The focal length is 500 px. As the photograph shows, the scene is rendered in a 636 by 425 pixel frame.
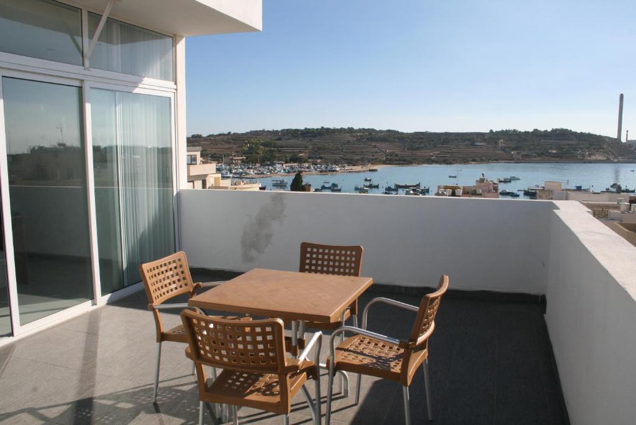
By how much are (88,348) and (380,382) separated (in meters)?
2.34

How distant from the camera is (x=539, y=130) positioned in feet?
96.7

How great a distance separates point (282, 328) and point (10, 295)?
10.5ft

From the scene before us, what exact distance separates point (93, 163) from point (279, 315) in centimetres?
331

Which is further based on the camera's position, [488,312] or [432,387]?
[488,312]

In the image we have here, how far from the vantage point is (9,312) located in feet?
13.5

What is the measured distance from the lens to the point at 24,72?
4137mm

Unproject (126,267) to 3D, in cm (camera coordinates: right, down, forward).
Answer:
(-211, 60, 550)

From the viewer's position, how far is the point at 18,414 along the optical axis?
2963 mm

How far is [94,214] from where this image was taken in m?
4.92

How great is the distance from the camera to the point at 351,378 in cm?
345

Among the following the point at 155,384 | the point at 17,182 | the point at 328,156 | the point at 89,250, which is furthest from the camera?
the point at 328,156

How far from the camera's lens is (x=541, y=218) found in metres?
5.30

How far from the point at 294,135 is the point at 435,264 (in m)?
18.1

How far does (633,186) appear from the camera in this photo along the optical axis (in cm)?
3203

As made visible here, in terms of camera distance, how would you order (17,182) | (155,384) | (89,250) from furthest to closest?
(89,250) → (17,182) → (155,384)

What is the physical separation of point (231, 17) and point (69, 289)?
3.13 metres

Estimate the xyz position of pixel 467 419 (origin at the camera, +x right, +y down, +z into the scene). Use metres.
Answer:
(0.87, 1.21, 2.92)

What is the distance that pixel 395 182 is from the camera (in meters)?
22.8

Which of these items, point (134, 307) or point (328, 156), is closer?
point (134, 307)

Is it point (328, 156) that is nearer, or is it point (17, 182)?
point (17, 182)

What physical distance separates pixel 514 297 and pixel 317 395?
362 cm

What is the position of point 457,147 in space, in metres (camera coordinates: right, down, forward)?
(6.98, -3.27, 25.05)
